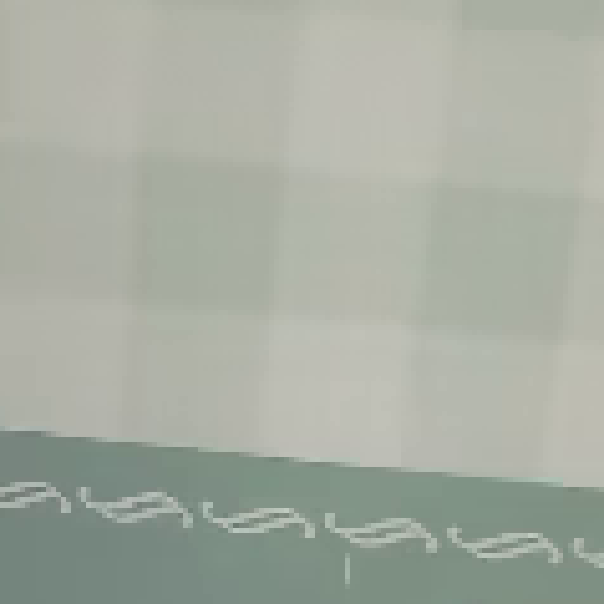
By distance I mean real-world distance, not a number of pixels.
The distance separating the point at (398, 215) and the point at (357, 479) is roughly 76 mm.
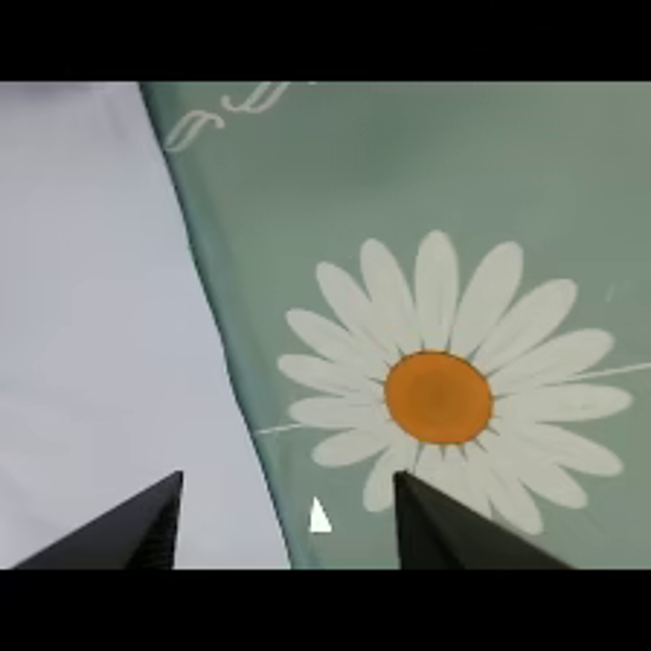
The distance separating the point at (527, 135) and the point at (24, 347) is roughly 233 mm.
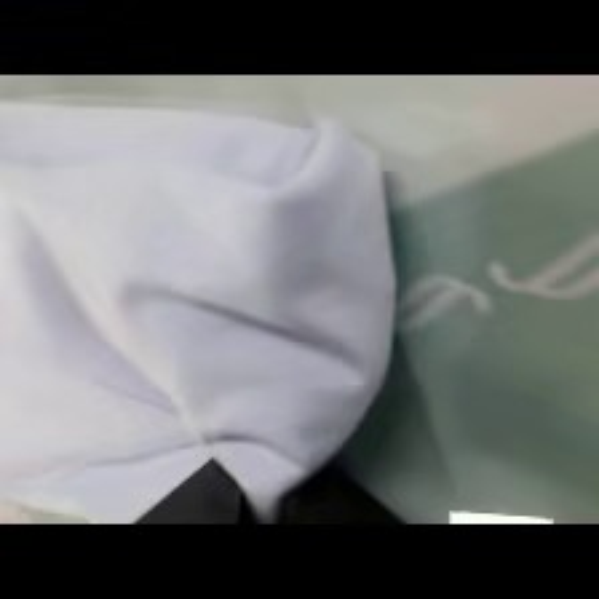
The distance separating the point at (546, 185) and the point at (490, 260) is roughly 17 mm.
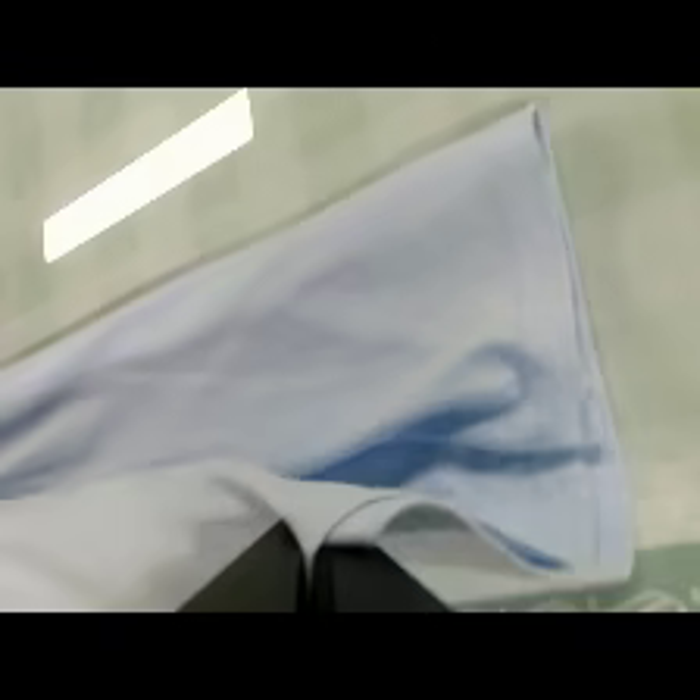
The distance separating the point at (451, 332) and the point at (598, 526) is roughly 94 mm.
